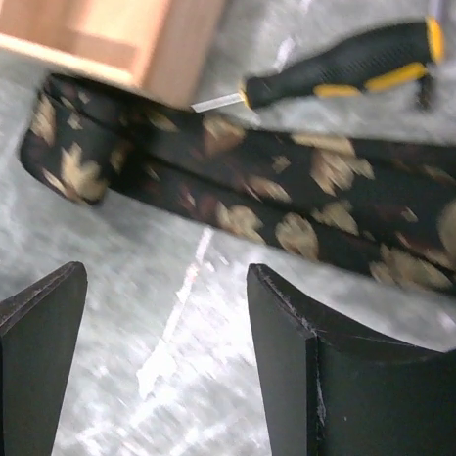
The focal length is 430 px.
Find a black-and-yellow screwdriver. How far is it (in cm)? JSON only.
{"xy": [383, 59], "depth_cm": 16.8}
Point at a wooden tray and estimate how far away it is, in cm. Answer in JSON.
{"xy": [126, 35], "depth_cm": 25.4}
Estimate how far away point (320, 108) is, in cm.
20.3
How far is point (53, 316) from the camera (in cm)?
11.2
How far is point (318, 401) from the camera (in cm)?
7.1
